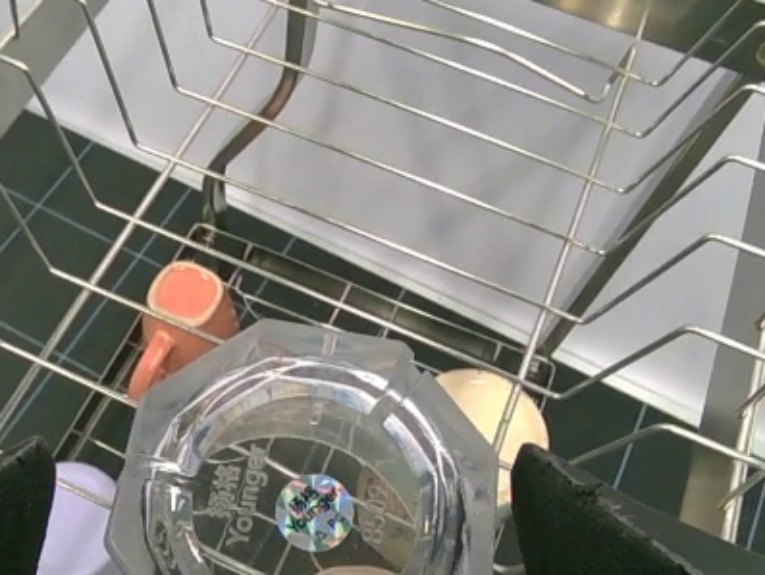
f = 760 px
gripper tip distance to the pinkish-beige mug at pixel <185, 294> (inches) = 13
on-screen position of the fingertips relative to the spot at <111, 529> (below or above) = above
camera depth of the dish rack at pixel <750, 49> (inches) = 11
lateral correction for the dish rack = right
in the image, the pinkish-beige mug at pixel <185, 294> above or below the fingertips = above
